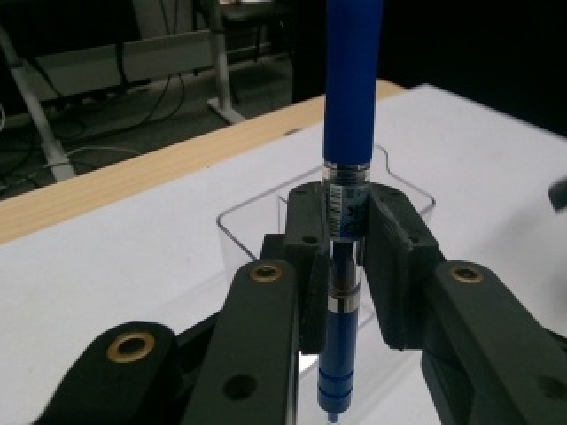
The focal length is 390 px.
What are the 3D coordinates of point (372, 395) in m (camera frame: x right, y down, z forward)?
(0.056, 0.114, 0.234)

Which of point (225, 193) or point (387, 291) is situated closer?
point (387, 291)

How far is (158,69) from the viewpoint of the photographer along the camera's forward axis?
5.363 ft

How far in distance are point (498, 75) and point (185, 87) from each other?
168.3cm

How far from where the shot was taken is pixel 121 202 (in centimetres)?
38.2

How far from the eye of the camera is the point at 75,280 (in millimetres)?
311

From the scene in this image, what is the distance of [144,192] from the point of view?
0.394m

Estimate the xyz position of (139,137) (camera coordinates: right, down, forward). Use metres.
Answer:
(-0.629, -0.331, 1.746)

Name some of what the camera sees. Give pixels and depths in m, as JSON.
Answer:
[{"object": "soft blue grip sleeve", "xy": [349, 100], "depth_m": 0.084}]

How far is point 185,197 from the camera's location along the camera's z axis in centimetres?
38.7

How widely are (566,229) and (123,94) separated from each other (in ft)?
6.976

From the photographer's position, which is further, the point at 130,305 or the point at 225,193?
the point at 225,193

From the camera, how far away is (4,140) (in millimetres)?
1733

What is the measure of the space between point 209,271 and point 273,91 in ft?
6.309

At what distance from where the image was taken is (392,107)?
538 mm

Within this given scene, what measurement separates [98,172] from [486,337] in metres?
0.474

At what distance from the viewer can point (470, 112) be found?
1.737 ft

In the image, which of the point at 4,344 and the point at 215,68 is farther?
the point at 215,68
